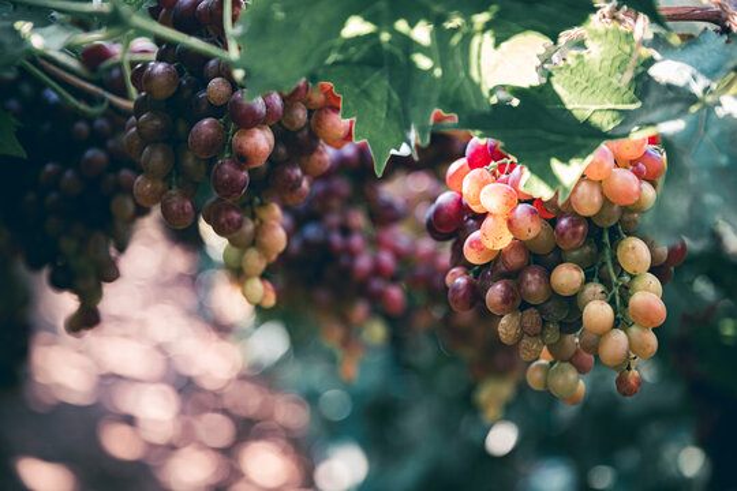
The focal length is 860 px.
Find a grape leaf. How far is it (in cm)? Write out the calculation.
Pixel: (567, 109)
Edge pixels: (517, 157), (633, 45)
Apparent span = √((633 - 517)² + (157 - 45)²) = 161 px
Real span ≈ 8.0 cm
Depth = focal length · real span / apparent span = 860 · 8.0 / 161 = 42.7 cm
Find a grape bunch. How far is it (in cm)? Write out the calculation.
Pixel: (560, 261)
Edge pixels: (467, 146), (644, 356)
Apparent span = √((644 - 467)² + (356 - 146)²) = 275 px
Real span ≈ 14.2 cm
Depth = focal length · real span / apparent span = 860 · 14.2 / 275 = 44.4 cm
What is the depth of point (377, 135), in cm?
45.8
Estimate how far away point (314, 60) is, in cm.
42.3
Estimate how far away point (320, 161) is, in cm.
51.2
